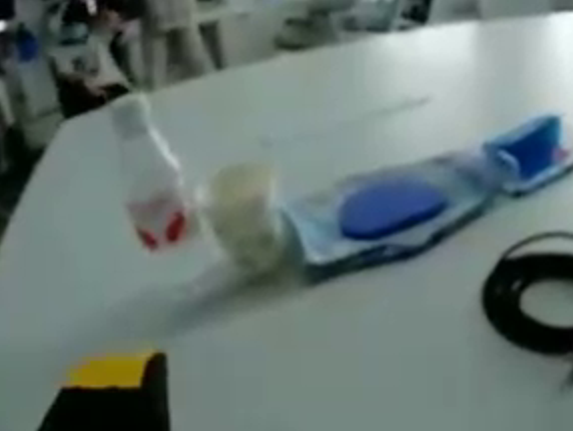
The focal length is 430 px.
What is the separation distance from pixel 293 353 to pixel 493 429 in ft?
0.484

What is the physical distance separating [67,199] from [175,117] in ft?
1.007

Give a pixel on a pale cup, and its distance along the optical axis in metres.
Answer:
(245, 215), 0.338 metres

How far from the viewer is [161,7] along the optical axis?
2447 mm

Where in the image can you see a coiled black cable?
(555,291)

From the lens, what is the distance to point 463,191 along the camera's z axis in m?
0.405

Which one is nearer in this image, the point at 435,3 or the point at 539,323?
the point at 539,323

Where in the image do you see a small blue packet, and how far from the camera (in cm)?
(531, 149), 41.8 cm

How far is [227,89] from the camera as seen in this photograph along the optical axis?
0.949 meters

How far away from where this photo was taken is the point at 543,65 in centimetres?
75.4

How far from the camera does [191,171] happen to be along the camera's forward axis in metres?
0.598

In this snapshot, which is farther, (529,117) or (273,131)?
(273,131)

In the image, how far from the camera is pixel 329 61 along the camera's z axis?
1005 millimetres

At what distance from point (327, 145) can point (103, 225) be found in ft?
1.071

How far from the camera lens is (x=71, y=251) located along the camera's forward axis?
18.96 inches

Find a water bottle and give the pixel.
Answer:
(155,185)

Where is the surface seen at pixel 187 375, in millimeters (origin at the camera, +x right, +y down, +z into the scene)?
(-80, 118, 299)

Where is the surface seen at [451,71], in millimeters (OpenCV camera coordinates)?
(335, -302, 799)

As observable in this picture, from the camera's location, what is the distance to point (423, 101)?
2.198ft

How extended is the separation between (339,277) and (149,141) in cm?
19.0

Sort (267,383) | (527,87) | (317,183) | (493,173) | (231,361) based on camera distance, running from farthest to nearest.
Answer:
1. (527,87)
2. (317,183)
3. (493,173)
4. (231,361)
5. (267,383)
